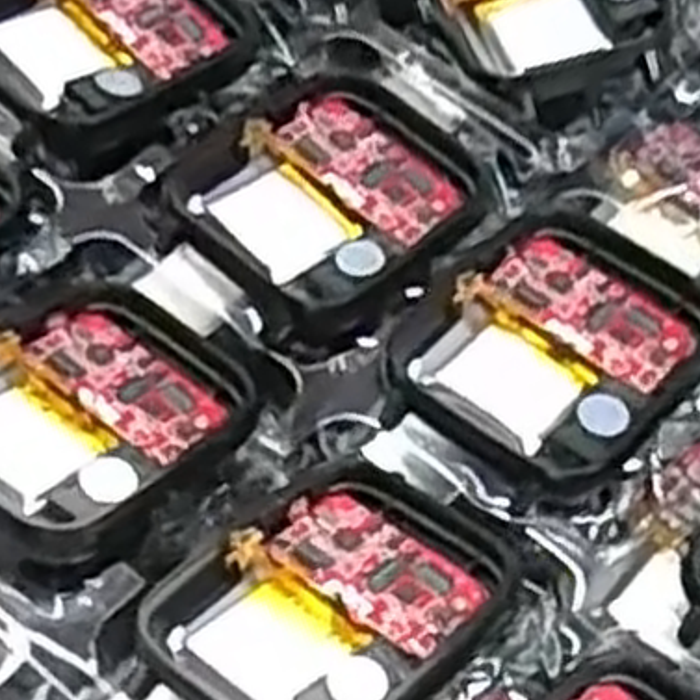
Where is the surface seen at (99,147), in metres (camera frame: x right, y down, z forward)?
(-0.039, -0.031, 0.227)

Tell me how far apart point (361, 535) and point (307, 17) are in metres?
0.10

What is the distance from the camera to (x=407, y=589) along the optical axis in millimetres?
181

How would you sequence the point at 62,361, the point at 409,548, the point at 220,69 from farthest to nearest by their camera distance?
the point at 220,69, the point at 62,361, the point at 409,548

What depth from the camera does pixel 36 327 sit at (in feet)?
0.69

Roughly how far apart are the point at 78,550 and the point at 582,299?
0.268 ft

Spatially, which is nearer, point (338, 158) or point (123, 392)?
point (123, 392)

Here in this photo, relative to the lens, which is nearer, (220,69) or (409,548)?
(409,548)

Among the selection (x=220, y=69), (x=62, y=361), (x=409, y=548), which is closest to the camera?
(x=409, y=548)

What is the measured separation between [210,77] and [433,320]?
0.198ft

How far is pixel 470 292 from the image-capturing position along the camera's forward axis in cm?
20.8

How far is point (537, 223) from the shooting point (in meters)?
0.21

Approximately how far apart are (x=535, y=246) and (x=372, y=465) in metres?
0.04

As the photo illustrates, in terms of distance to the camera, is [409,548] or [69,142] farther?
[69,142]

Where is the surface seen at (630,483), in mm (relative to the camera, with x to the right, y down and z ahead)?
(41, 19, 201)

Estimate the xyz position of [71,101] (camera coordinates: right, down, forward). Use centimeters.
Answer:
(-4.3, -3.8, 22.8)

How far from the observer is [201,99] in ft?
0.77

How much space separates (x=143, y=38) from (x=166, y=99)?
0.049ft

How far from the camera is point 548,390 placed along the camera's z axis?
0.20 meters

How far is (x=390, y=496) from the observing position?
19.3 centimetres

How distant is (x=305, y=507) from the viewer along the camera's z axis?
0.19 metres

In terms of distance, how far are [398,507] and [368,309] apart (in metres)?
0.03

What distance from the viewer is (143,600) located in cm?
18.0
